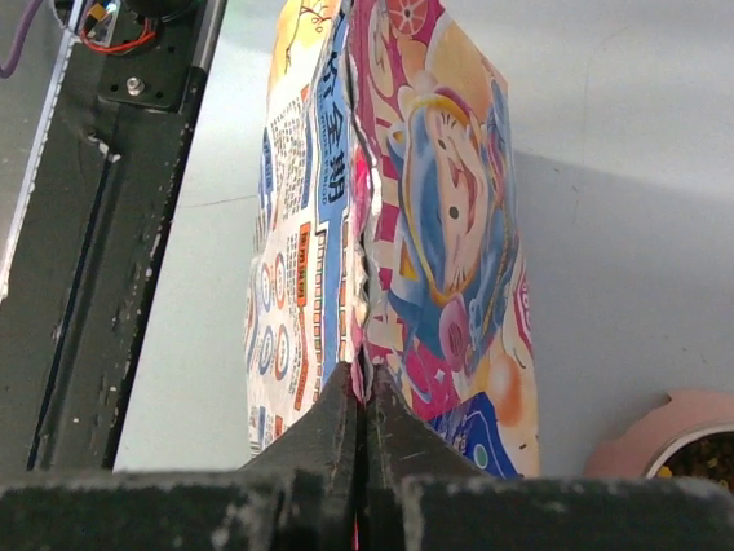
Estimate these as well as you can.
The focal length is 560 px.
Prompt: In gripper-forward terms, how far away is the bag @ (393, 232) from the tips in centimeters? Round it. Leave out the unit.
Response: 6

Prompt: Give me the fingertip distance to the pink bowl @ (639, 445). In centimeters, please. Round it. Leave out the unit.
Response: 29

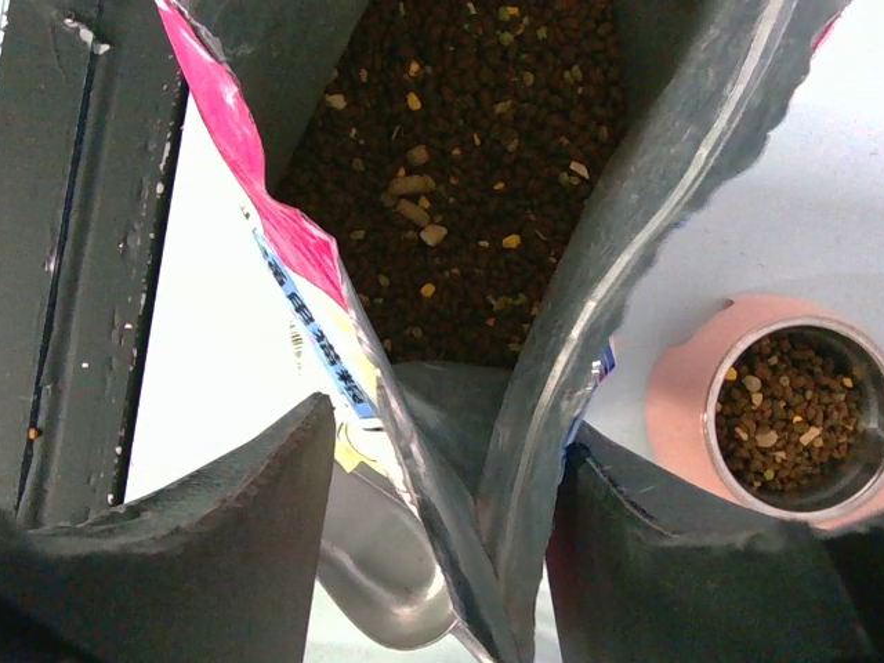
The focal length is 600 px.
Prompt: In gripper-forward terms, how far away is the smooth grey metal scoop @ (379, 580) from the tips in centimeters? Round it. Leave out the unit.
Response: 5

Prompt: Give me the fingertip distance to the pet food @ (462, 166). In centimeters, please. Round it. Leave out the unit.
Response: 21

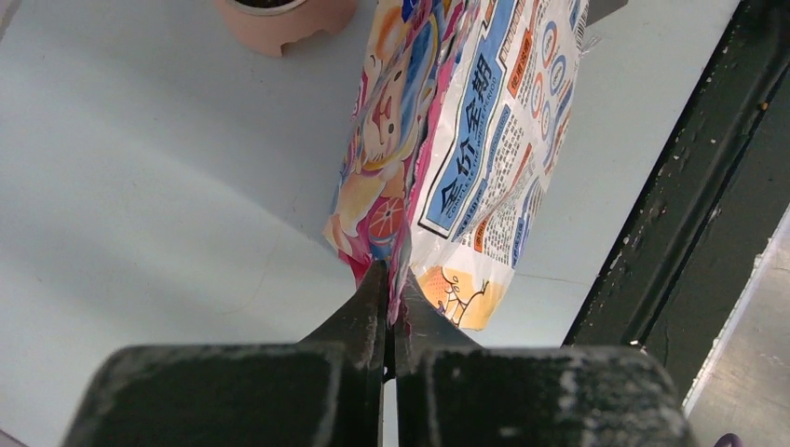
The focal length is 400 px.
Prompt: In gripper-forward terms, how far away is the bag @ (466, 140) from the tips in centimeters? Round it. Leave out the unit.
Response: 4

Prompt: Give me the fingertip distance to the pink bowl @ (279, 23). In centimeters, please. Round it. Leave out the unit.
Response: 34

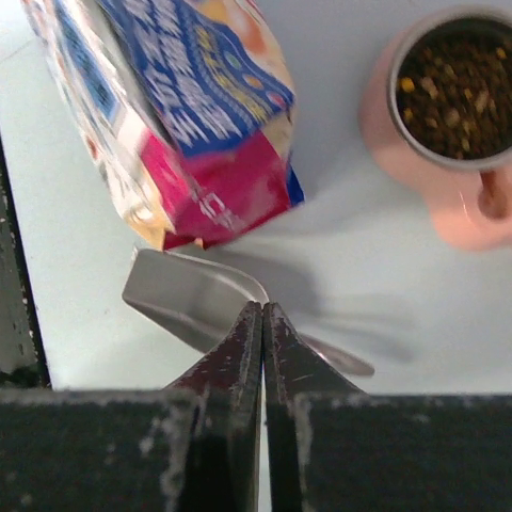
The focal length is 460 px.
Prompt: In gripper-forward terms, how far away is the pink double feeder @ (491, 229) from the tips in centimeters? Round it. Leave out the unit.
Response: 17

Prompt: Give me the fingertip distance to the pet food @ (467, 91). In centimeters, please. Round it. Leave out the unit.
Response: 33

